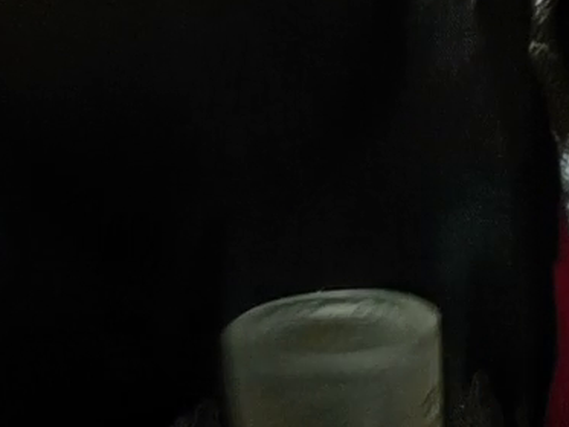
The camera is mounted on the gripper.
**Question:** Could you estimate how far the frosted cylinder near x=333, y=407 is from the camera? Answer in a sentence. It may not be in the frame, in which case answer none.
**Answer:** The camera depth at the frosted cylinder near x=333, y=407 is 8.5 cm.

